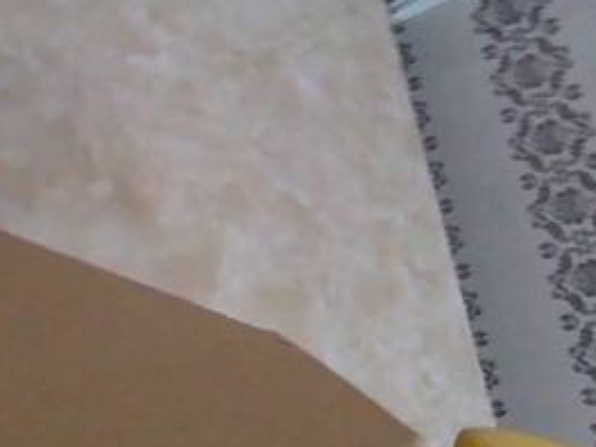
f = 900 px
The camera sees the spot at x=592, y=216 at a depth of 767 millimeters.
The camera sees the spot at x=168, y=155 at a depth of 524 millimeters.
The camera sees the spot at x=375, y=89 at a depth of 735 millimeters.
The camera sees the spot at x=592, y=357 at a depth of 765 millimeters.
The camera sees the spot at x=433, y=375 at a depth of 682 millimeters.
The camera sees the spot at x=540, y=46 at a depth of 795 millimeters.
